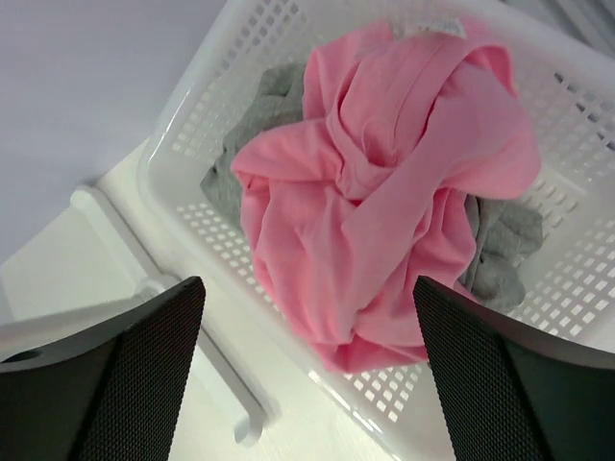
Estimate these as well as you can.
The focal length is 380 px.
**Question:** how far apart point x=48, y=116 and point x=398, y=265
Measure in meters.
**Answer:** approx 0.363 m

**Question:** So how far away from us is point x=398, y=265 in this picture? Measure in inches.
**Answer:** Around 8.8 in.

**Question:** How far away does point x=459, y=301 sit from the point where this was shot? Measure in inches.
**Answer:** 4.4 in.

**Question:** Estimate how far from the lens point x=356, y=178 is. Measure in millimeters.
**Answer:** Around 218 mm.

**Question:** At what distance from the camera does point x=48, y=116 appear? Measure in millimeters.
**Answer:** Approximately 362 mm.

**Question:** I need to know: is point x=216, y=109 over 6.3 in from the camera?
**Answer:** yes

